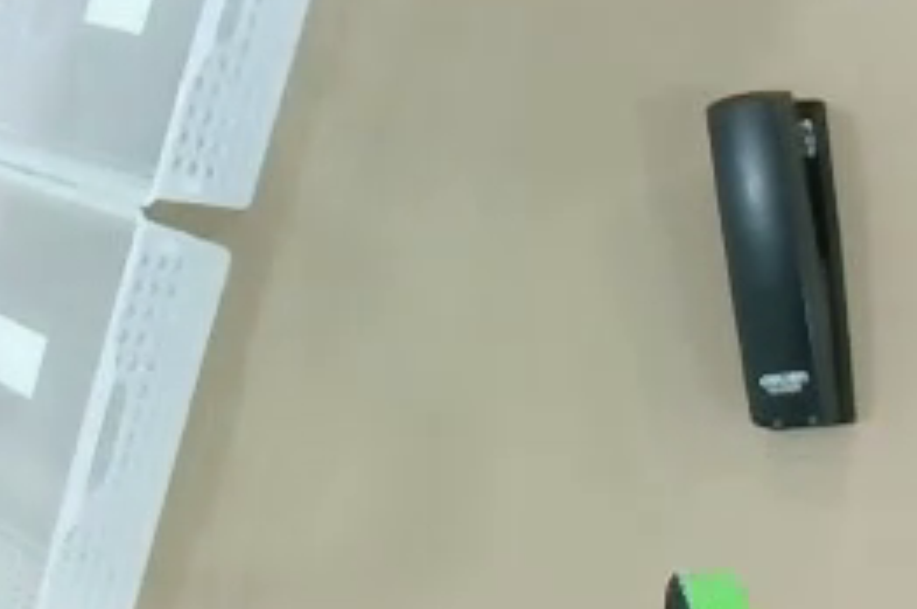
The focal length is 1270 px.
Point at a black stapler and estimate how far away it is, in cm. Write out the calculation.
Pixel: (771, 134)
Edges: (764, 91), (798, 425)
Apparent span = √((798 - 764)² + (425 - 91)²) = 336 px
True span ≈ 11.4 cm
Depth = focal length × true span / apparent span = 1270 × 11.4 / 336 = 43.1 cm
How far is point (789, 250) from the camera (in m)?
0.404
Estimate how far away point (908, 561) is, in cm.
40.3
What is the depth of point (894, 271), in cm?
42.2
